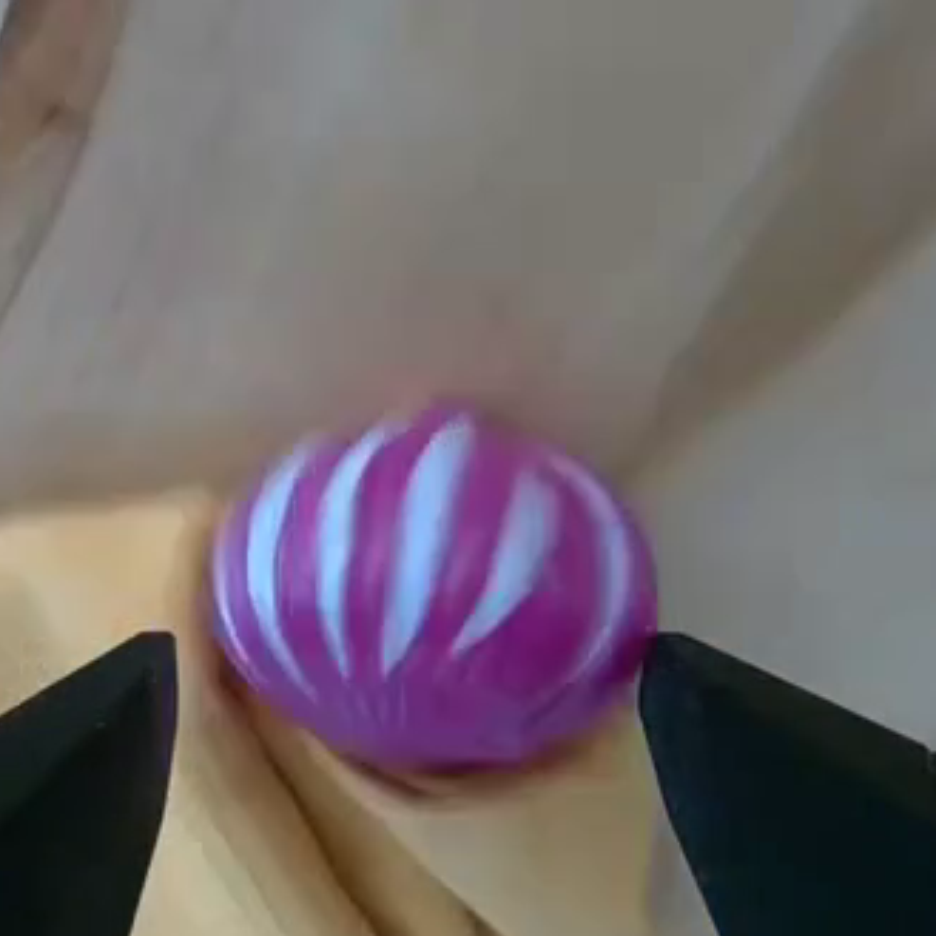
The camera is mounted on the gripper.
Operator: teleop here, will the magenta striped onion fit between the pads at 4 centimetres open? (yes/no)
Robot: No
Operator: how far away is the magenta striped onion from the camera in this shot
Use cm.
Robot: 10.6
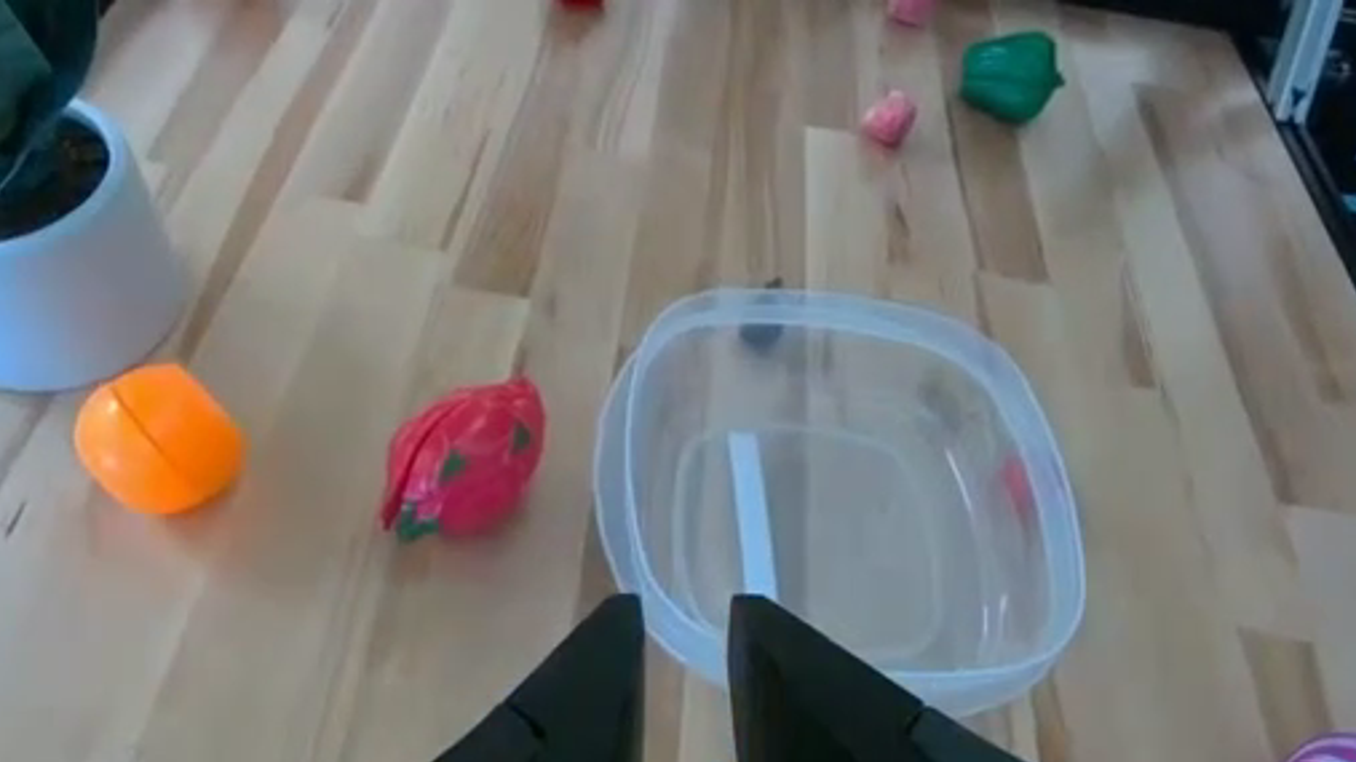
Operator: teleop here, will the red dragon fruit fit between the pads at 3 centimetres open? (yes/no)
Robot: No
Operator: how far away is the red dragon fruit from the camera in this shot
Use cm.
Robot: 30.2
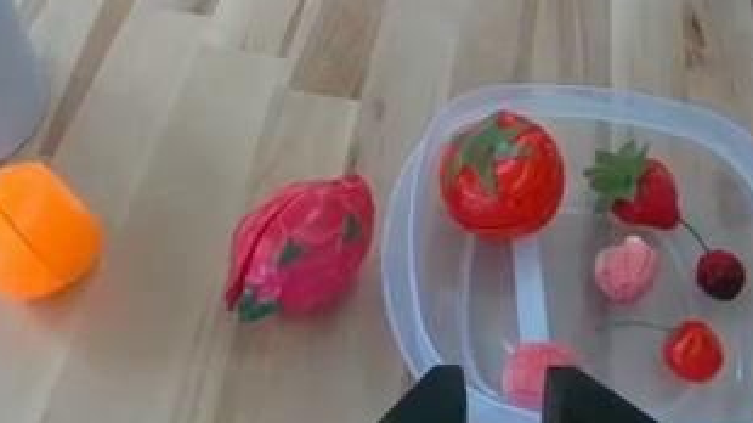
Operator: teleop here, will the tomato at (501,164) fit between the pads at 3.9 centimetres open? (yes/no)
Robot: No
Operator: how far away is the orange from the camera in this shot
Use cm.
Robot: 30.0
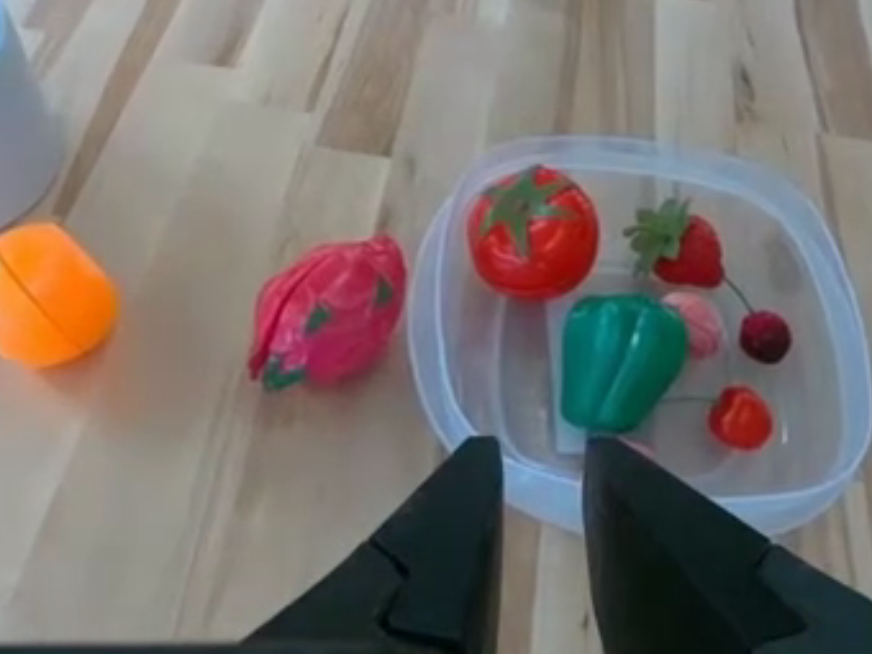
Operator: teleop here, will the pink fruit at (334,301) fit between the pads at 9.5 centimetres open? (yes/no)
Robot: Yes
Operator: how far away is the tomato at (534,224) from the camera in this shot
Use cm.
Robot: 33.1
